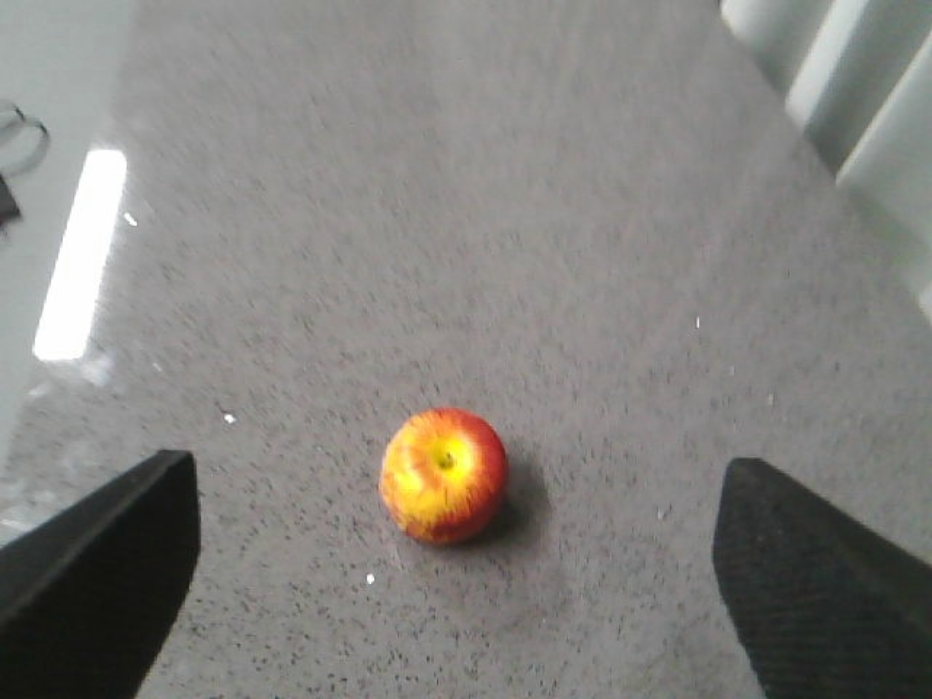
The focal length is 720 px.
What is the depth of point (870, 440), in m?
0.484
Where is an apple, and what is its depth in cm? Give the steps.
Location: (444, 475)
Opposite edges: (432, 543), (454, 408)
Size in the image = √((454 - 432)² + (543 - 408)²) = 137 px
True size ≈ 7.4 cm
Distance from the camera = focal length × true size / size in the image = 720 × 7.4 / 137 = 38.9 cm
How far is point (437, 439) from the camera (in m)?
0.394
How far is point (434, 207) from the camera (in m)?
0.593
